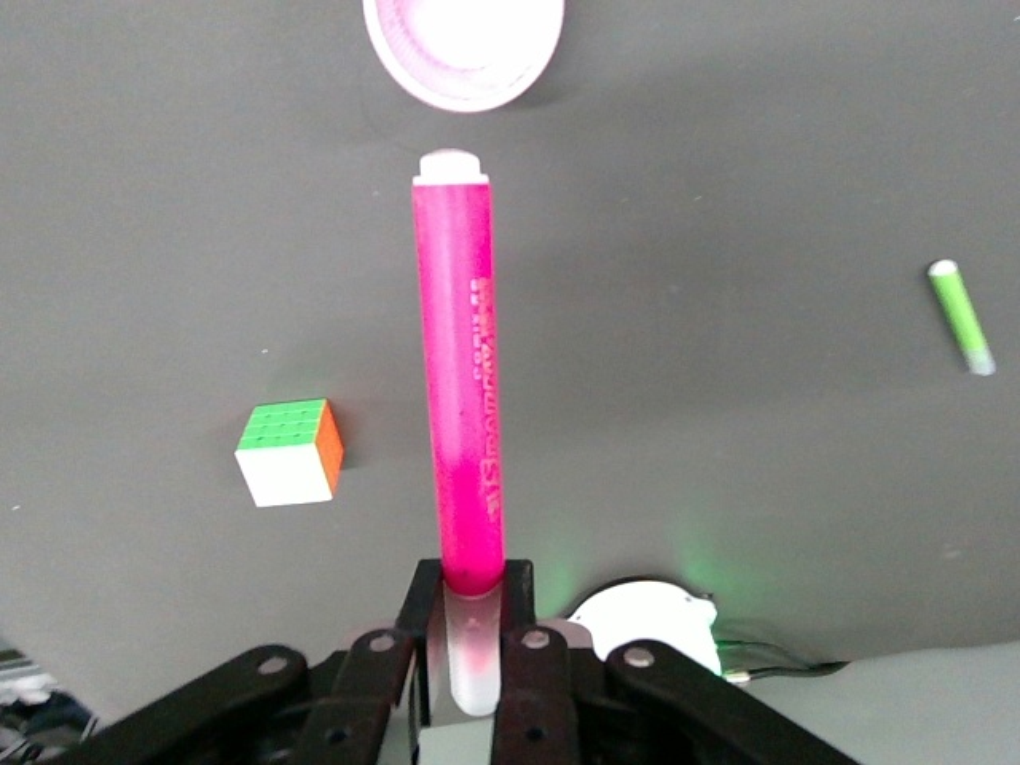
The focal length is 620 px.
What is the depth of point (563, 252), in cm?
45.3
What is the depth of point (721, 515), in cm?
62.9
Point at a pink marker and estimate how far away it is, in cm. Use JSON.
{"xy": [451, 187], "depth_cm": 12.4}
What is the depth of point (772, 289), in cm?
48.3
